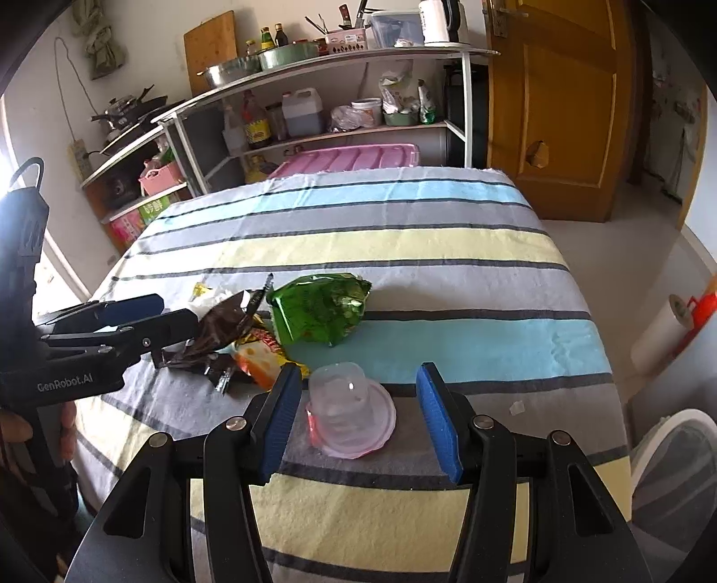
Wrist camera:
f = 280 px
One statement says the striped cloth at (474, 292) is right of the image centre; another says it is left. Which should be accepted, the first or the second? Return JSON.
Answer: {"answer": "the first"}
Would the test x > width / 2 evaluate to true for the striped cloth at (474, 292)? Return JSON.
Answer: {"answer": "yes"}
